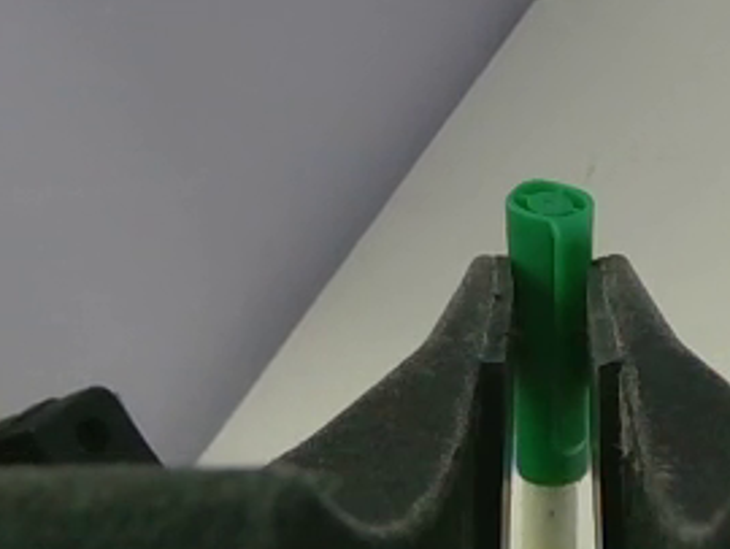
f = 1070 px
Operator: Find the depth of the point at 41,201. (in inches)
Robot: 30.7
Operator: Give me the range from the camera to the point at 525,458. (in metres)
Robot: 0.150
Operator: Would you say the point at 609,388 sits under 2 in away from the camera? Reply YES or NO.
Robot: NO
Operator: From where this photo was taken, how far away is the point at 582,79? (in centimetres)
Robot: 77.1
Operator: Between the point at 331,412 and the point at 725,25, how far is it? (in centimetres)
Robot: 36.6
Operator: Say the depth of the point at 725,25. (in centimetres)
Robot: 67.4
